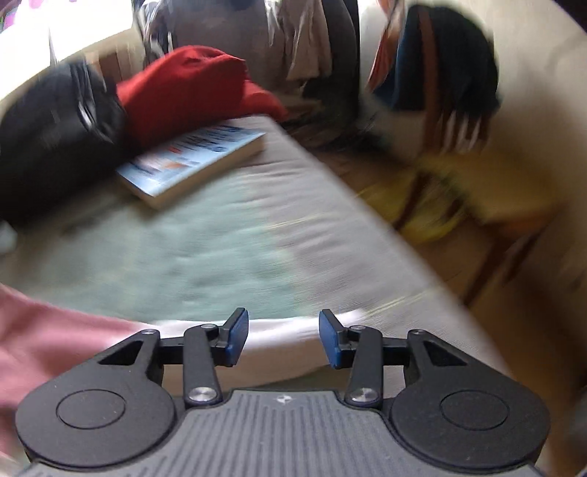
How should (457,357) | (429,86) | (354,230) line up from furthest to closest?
(429,86), (354,230), (457,357)

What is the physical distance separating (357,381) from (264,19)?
5.846ft

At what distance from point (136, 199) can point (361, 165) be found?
1230 mm

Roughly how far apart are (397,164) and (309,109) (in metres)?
0.734

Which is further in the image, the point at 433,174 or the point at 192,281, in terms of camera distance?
the point at 433,174

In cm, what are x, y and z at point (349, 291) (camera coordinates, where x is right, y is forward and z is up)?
(6.4, 26.1, -3.9)

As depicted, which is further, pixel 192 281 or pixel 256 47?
pixel 256 47

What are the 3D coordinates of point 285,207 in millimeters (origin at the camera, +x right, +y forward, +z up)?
(1, 364, 60)

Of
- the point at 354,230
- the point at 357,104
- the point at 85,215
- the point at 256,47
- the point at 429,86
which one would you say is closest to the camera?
the point at 354,230

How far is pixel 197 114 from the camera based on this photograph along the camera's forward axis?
0.582 meters

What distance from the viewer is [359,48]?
125.9cm

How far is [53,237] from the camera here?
365 mm

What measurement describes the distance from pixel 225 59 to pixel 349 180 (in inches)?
34.84

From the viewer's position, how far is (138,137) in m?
0.526

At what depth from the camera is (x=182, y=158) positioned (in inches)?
18.04

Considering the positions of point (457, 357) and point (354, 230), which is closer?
point (457, 357)

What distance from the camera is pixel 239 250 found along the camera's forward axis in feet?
1.013

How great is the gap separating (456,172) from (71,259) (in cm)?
83.3

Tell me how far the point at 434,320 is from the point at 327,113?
172.2cm

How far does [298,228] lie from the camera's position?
33.1 centimetres

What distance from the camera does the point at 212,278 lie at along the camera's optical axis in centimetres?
28.2

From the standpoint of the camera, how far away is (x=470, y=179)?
0.557 metres

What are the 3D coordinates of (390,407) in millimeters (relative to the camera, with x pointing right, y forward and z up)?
(24, 52, -36)
